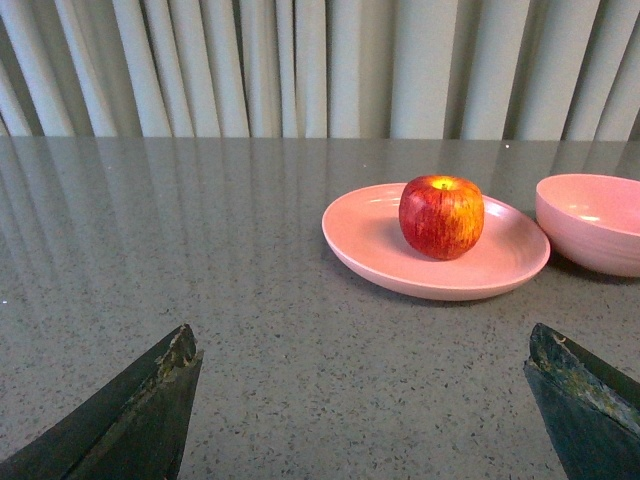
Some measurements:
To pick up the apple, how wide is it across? 67 mm
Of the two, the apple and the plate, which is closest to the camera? the apple
